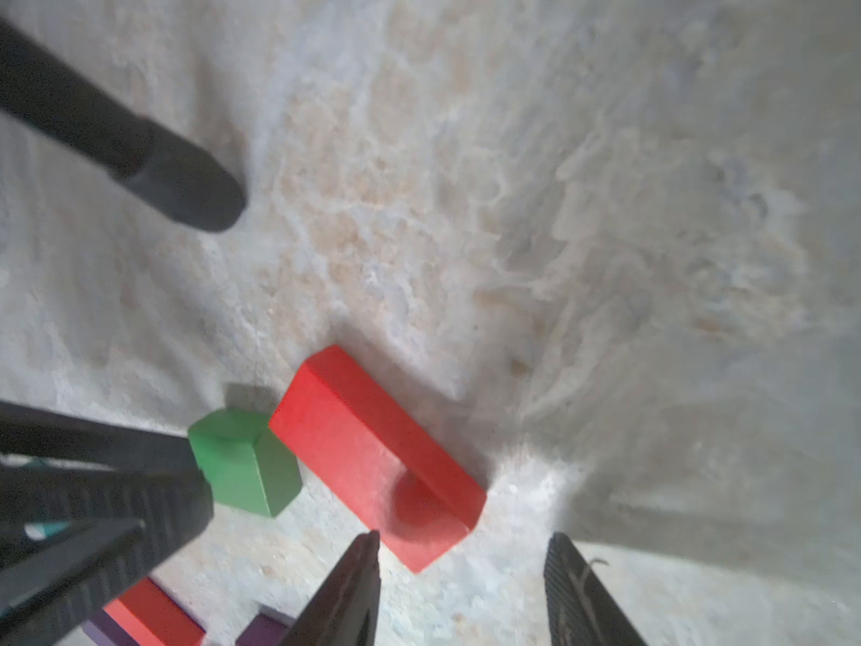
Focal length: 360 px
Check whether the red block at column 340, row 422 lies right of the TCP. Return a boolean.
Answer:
False
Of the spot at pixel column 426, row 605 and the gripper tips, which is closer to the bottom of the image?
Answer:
The spot at pixel column 426, row 605 is nearer the bottom of the image than the gripper tips.
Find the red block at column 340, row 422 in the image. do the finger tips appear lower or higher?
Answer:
In the image, the finger tips appear lower than the red block at column 340, row 422.
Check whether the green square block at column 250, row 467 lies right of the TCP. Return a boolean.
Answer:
False
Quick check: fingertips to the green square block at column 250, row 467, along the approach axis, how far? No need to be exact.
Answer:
Looks like 1 inch.
